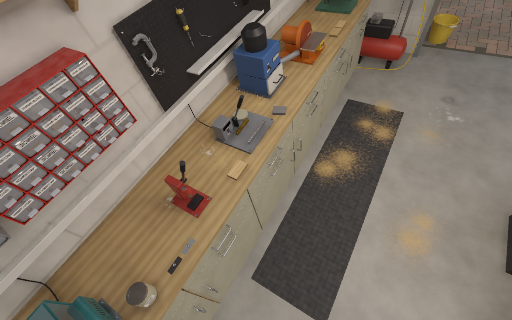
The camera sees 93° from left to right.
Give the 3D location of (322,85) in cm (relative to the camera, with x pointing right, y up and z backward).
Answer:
(55.4, 62.1, -201.5)

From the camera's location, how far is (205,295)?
1.435 meters

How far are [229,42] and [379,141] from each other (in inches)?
68.83

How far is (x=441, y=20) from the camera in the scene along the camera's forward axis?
313.3cm

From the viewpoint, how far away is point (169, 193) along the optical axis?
1388 mm

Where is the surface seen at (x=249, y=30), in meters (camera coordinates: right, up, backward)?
(-0.039, 0.786, -1.468)

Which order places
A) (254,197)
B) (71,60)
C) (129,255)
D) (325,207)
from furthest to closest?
(325,207)
(254,197)
(129,255)
(71,60)

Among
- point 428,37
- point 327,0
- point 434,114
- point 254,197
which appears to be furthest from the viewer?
point 428,37

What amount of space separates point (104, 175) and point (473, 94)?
3478mm

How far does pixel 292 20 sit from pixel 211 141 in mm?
1570

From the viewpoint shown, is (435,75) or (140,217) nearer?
(140,217)

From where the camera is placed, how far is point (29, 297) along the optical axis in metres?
1.153

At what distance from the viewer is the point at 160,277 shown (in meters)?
1.125

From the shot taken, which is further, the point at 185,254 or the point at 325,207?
the point at 325,207

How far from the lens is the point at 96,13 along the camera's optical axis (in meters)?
0.987

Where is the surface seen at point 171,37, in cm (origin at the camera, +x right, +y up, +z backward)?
(-45.3, 65.7, -129.7)

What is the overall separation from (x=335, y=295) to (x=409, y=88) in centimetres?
240.0

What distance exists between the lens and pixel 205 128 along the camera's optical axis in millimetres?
1650

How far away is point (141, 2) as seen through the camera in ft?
3.686

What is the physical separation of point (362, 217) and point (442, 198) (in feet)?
2.233

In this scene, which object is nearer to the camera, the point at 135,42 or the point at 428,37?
the point at 135,42

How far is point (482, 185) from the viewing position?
202.0cm

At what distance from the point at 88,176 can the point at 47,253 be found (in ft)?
1.323
